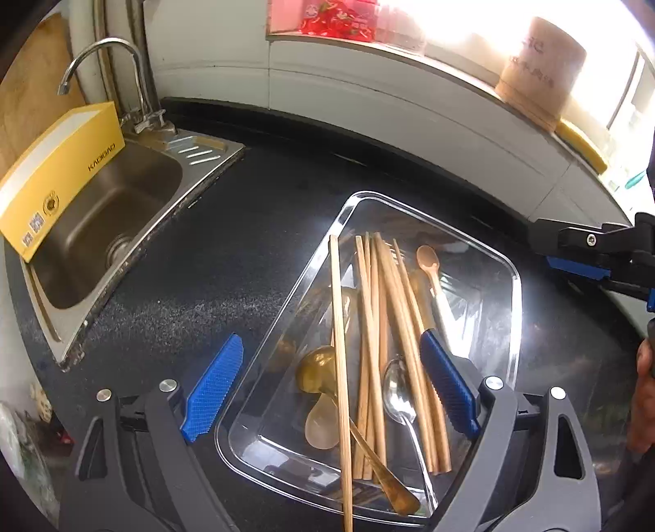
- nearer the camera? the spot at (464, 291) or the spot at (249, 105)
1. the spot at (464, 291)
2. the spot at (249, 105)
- 1. the spot at (464, 291)
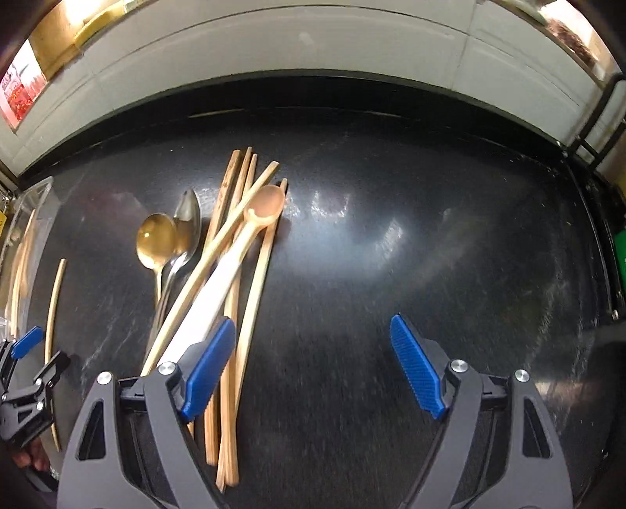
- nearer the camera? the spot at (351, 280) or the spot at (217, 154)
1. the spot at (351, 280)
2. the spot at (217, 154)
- 1. the spot at (351, 280)
